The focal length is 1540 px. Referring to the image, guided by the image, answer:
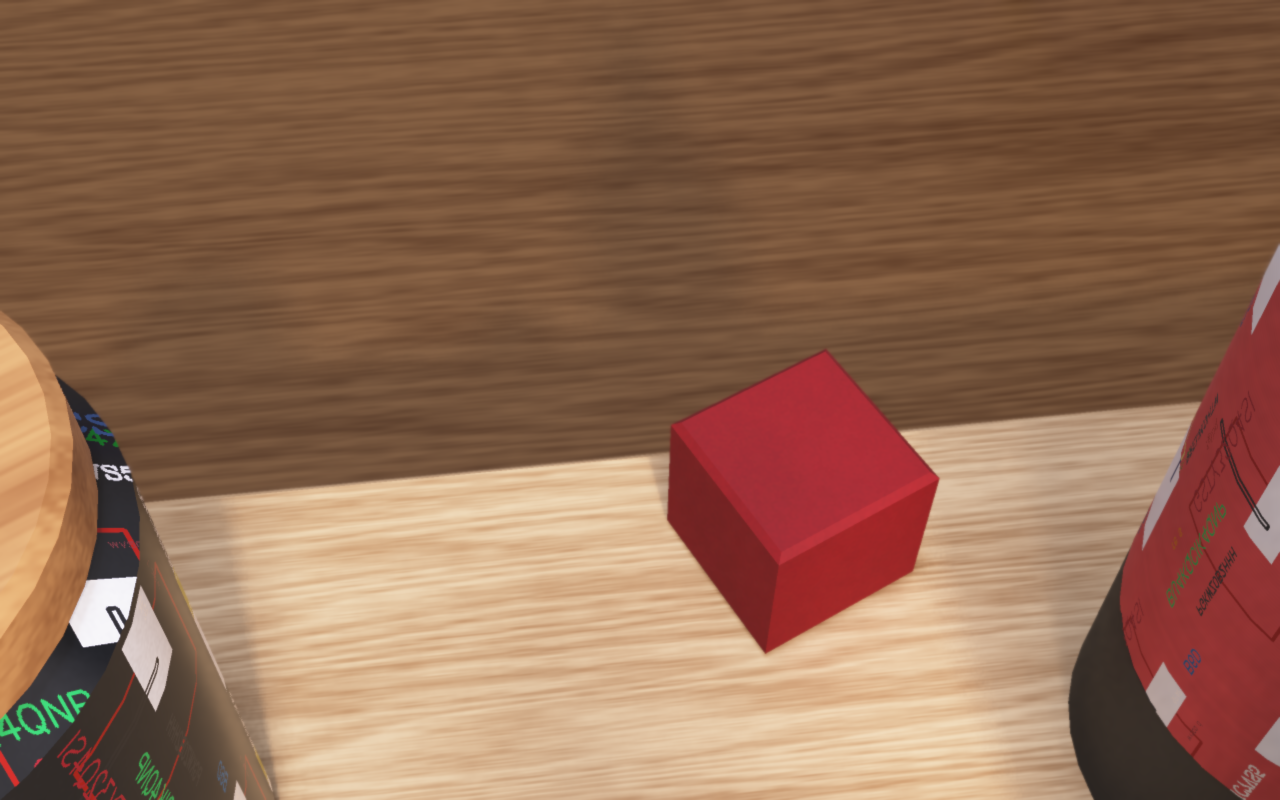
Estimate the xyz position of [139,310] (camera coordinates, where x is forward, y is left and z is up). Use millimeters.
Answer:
(1232, 399, 71)

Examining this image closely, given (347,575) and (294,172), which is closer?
(347,575)

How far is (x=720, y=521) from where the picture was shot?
29.7cm

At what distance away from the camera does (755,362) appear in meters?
1.205

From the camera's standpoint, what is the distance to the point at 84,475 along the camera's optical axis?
188mm

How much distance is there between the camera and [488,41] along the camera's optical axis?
4.699ft

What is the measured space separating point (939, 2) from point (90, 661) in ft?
4.574

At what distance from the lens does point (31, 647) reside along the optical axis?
0.577ft

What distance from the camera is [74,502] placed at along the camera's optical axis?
0.598 feet

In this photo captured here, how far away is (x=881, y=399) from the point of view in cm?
118.4

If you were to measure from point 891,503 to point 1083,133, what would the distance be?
3.801 ft

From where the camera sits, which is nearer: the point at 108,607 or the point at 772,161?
the point at 108,607

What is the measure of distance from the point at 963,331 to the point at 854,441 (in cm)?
95.8

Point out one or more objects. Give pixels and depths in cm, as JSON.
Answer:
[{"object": "block", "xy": [797, 498], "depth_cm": 28.6}]

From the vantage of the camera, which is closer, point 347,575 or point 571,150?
point 347,575

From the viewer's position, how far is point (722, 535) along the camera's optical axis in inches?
11.77

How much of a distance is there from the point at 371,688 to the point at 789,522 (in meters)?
0.089

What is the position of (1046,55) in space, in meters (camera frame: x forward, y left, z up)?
(1.426, -0.375, 0.318)
